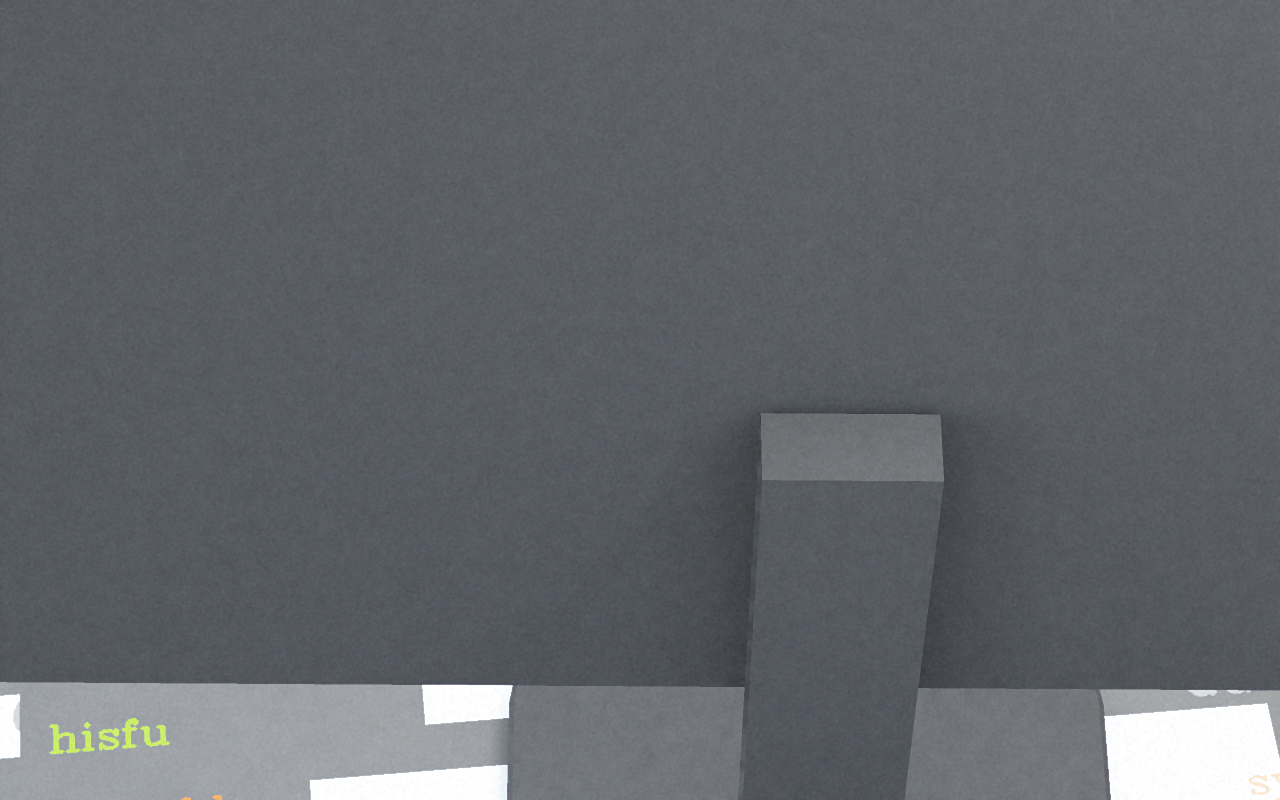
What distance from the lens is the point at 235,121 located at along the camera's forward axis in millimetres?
1120

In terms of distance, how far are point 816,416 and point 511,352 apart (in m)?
0.097

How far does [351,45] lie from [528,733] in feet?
1.449

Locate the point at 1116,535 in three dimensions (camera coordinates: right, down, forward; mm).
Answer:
(152, 43, 1285)

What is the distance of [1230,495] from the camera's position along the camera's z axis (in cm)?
126.7

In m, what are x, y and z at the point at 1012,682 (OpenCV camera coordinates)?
(0.126, 0.095, 1.356)

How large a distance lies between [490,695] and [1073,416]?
1.120ft

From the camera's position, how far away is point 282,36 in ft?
3.580

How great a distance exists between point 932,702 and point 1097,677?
0.141 meters

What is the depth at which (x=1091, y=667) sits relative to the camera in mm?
1348

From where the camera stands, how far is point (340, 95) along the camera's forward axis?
3.645 ft

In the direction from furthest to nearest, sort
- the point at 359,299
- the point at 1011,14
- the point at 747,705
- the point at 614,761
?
1. the point at 614,761
2. the point at 747,705
3. the point at 359,299
4. the point at 1011,14

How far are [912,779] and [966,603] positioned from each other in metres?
0.166

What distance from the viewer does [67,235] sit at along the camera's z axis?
45.72 inches

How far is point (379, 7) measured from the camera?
108.2cm

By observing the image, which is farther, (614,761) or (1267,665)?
(614,761)

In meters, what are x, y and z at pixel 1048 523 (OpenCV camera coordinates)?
(0.130, 0.039, 1.279)

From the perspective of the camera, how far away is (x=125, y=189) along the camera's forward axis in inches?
45.05

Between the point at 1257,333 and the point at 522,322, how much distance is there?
219 millimetres

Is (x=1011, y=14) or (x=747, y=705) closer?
(x=1011, y=14)

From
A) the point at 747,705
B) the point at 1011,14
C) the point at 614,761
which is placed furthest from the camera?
the point at 614,761

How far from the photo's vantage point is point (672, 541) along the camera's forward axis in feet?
4.225
